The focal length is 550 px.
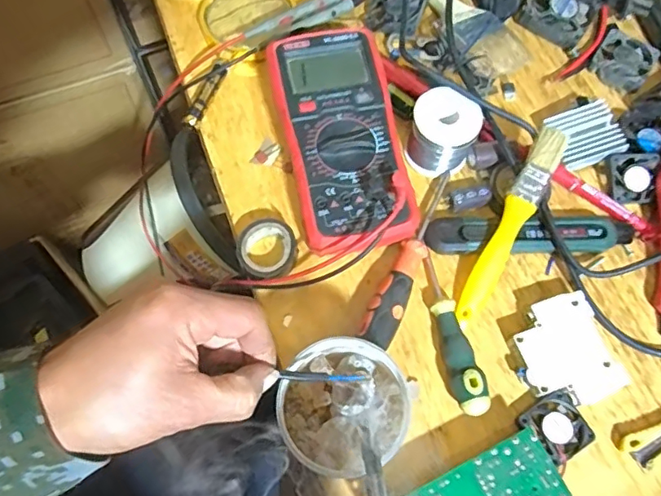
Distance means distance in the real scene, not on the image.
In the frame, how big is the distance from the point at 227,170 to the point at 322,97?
0.330ft

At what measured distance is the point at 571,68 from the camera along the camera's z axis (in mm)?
506

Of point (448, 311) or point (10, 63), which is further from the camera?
point (10, 63)

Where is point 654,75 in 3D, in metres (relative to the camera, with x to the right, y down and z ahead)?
(0.299, -0.159, 0.510)

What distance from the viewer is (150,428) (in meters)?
0.271

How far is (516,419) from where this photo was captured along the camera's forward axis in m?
0.386

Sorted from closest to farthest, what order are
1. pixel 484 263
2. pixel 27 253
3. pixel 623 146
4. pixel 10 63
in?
pixel 484 263 → pixel 623 146 → pixel 10 63 → pixel 27 253

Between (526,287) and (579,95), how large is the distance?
201mm

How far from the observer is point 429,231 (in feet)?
1.418

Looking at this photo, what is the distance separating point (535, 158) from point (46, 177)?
652 mm

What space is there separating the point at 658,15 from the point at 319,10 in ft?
1.013

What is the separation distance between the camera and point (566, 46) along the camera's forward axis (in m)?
0.514

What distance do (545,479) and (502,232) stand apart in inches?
6.87

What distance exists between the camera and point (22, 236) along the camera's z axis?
0.852m

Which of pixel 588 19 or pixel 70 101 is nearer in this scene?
pixel 588 19

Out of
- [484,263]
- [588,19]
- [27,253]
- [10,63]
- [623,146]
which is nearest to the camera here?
[484,263]

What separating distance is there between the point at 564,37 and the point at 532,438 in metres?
0.365

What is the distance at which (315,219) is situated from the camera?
408 millimetres

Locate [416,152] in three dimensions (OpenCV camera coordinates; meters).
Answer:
(0.072, -0.080, 0.462)

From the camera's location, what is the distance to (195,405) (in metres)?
0.273

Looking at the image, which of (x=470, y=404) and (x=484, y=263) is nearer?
(x=470, y=404)

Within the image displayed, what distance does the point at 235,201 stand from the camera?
453 mm

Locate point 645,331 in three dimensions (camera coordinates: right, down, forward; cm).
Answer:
(23.9, 6.3, 41.6)
